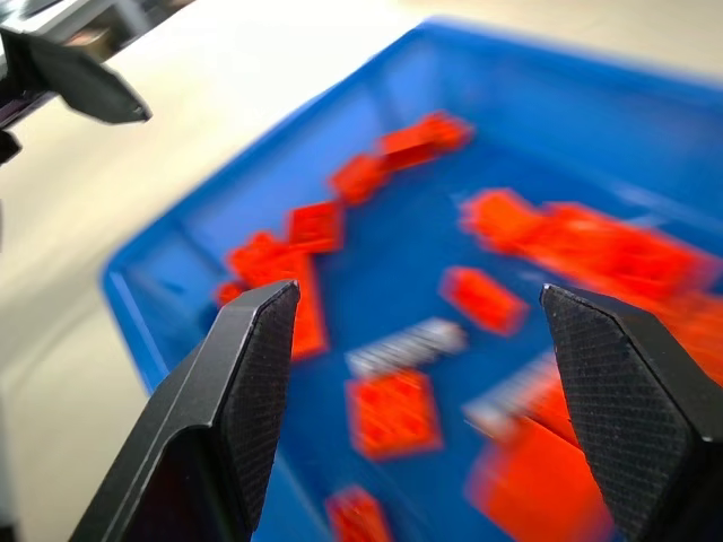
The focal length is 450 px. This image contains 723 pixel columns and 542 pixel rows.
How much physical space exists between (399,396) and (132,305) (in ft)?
0.456

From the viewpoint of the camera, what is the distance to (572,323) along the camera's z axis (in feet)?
0.294

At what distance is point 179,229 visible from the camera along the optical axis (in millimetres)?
238

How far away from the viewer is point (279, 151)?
256mm

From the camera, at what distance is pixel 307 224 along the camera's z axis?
0.256 m

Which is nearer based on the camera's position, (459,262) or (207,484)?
(207,484)

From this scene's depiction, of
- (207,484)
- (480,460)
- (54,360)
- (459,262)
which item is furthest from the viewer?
(54,360)

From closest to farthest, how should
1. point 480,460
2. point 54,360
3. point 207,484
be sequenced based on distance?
point 207,484 < point 480,460 < point 54,360

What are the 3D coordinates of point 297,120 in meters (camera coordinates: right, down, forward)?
(-0.033, -0.086, 0.255)

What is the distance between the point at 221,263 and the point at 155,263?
0.117ft

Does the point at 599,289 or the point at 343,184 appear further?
the point at 343,184

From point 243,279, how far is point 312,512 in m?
0.124

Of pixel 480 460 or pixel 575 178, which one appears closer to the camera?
pixel 480 460

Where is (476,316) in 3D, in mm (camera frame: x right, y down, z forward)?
(53, 20, 196)

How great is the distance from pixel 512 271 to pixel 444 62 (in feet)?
0.445

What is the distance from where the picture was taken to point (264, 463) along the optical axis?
0.075 m

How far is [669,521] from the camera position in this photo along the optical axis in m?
0.061

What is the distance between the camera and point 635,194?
199 mm

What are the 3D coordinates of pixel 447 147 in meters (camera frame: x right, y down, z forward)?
(0.054, -0.072, 0.260)

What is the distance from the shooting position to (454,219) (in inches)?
9.09

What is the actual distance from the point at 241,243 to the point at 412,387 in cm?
13.5

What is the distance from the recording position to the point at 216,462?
61 mm

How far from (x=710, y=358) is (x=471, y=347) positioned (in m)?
0.081
